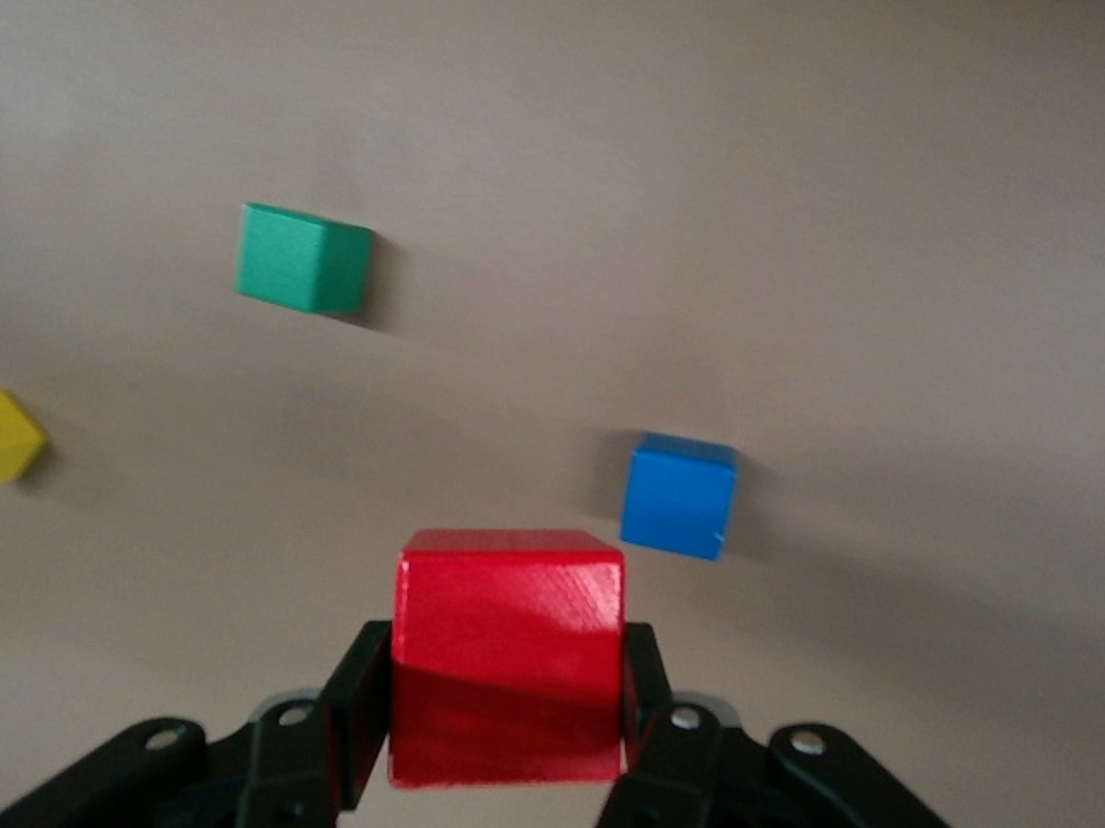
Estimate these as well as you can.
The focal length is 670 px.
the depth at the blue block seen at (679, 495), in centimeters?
32.0 centimeters from the camera.
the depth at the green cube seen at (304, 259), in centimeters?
34.5 centimeters from the camera.
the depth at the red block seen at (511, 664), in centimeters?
13.7 centimeters from the camera.
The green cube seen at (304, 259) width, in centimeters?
Approximately 4.8 centimeters.
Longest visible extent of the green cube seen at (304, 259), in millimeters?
70 millimeters or so.
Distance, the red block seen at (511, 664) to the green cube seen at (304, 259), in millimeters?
Best guess: 275 millimeters.
